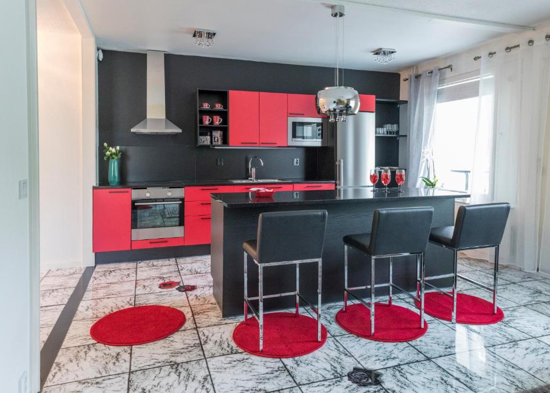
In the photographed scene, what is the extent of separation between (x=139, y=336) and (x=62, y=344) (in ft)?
1.65

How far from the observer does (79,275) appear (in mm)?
4269

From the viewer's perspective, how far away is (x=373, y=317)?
8.99 ft

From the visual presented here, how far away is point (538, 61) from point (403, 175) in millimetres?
2241

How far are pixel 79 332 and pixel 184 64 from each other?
3.84m

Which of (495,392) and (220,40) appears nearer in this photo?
(495,392)

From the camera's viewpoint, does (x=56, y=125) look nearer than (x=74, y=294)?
No

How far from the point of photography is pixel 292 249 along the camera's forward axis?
256 centimetres

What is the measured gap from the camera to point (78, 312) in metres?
3.21

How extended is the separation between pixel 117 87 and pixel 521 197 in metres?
5.16

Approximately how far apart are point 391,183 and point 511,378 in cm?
402

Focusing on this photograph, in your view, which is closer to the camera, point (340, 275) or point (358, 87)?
point (340, 275)

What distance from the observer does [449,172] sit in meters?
5.61

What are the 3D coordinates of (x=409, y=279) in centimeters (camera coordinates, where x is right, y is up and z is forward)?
(128, -79, 366)

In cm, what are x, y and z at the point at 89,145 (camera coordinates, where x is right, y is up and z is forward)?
(-219, 60, 457)

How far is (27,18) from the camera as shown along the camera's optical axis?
195cm

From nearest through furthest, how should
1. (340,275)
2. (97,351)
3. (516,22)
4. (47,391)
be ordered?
1. (47,391)
2. (97,351)
3. (340,275)
4. (516,22)

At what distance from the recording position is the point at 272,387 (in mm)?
2157

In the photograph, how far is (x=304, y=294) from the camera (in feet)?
10.8

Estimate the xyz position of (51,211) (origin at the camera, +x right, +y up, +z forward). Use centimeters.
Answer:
(-263, -18, 454)

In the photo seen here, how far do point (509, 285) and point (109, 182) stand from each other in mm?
4671

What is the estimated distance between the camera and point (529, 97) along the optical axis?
423 cm

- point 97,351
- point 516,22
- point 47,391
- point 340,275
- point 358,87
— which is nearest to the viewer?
point 47,391
